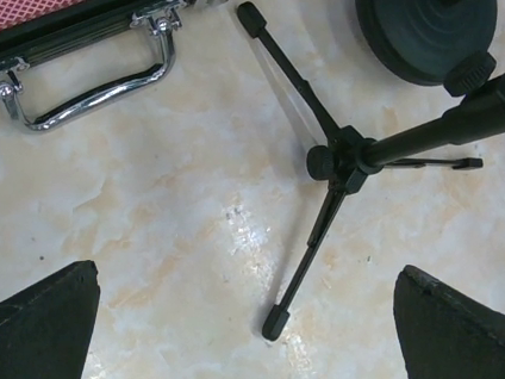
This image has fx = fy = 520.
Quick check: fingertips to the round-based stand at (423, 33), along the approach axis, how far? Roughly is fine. approx. 22 cm
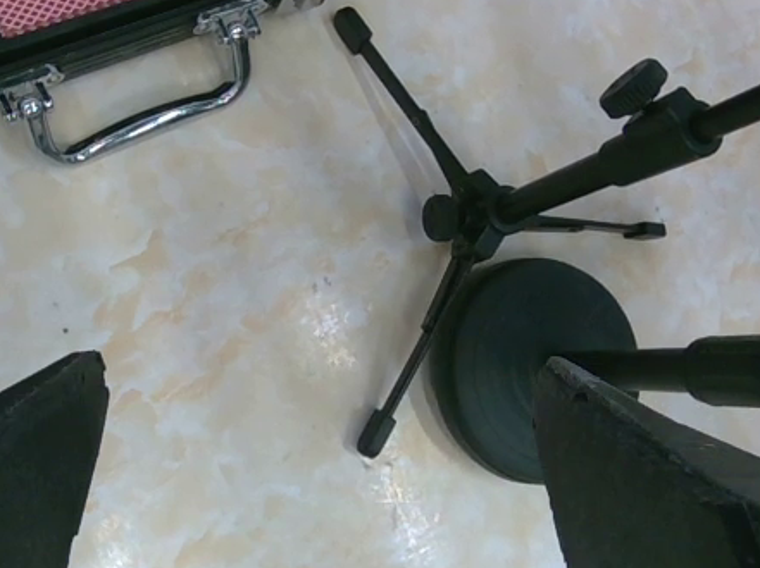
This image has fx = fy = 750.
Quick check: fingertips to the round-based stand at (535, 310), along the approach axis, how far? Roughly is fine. approx. 14 cm
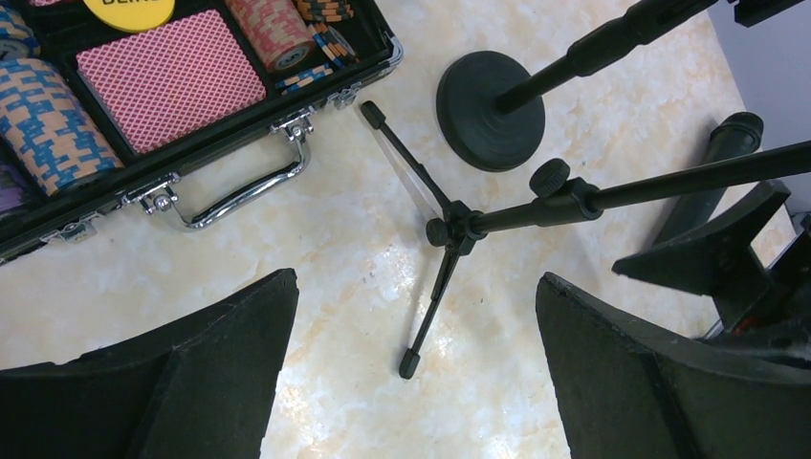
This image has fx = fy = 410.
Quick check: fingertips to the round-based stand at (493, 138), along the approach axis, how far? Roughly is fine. approx. 21 cm
